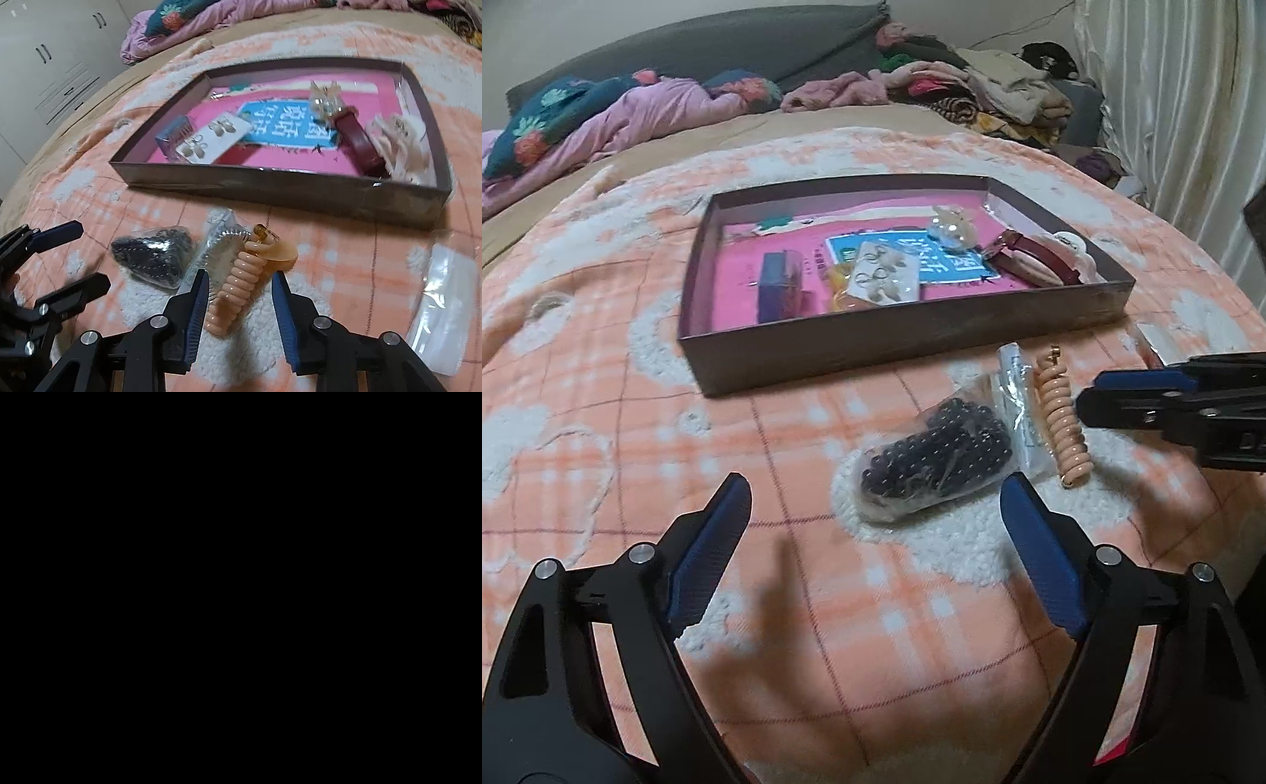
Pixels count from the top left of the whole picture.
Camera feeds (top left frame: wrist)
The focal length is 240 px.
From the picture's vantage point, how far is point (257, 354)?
11.3 centimetres

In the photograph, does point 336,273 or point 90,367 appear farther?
point 336,273

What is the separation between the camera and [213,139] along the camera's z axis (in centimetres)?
20.5

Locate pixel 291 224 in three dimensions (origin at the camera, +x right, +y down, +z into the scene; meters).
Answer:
(0.035, 0.019, 0.159)

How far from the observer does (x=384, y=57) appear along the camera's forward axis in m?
0.32

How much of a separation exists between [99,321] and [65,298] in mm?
72

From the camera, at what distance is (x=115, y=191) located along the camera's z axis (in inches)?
10.03

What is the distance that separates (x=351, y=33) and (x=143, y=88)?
585 mm

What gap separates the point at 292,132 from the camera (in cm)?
21.9

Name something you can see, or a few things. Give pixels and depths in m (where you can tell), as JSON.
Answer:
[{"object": "red-strapped watch", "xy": [356, 136], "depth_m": 0.147}, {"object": "empty clear plastic bag", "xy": [442, 305]}, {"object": "peach coil hair tie", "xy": [239, 278]}, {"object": "brown box", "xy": [281, 193], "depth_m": 0.155}, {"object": "earring card", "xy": [211, 136], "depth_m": 0.208}]

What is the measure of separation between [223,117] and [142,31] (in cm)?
163.4

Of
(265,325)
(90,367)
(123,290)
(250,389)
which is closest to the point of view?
(90,367)

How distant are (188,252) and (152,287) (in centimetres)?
4.4

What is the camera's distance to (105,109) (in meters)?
0.66

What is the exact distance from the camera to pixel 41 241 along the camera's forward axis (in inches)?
5.90

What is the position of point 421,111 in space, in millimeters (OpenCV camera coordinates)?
(164, -83, 159)

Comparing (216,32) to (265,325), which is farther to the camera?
(216,32)

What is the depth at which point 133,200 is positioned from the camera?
23.1 cm
